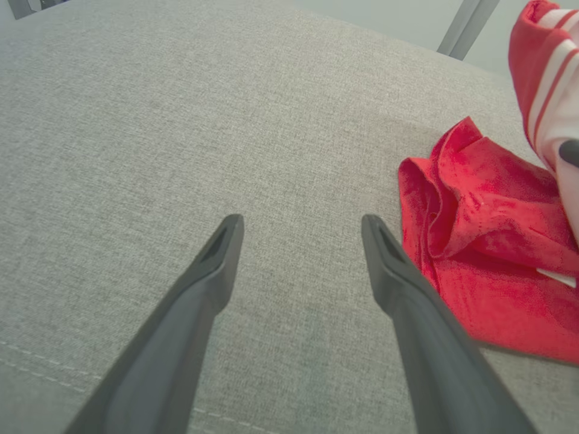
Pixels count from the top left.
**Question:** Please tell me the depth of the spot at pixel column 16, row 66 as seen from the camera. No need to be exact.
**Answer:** Around 0.20m.

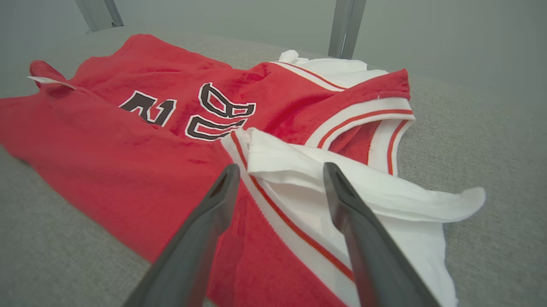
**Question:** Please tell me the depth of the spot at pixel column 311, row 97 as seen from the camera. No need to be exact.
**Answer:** Around 0.20m.

